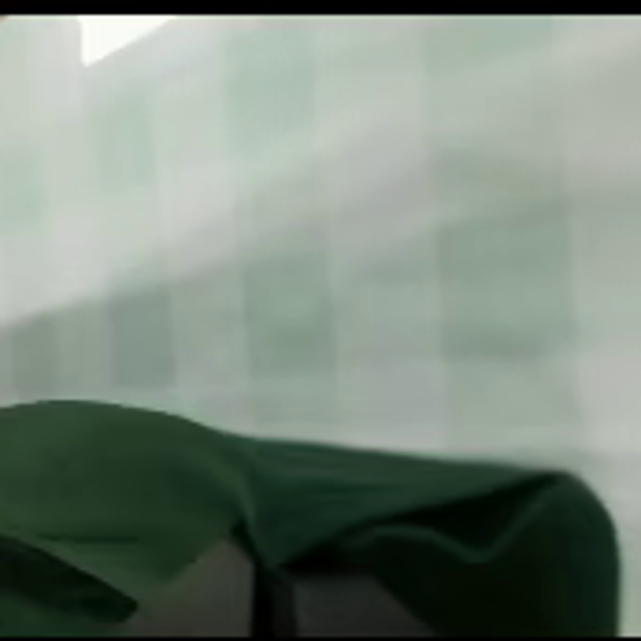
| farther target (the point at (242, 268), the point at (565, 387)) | the point at (242, 268) |
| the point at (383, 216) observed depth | 26.3 cm |
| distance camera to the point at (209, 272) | 31.2 cm |
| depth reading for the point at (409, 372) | 25.9 cm |
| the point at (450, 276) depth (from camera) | 25.0 cm |
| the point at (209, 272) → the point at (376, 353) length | 7.9 cm |
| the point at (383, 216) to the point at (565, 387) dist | 7.5 cm |
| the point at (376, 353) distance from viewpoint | 26.7 cm |
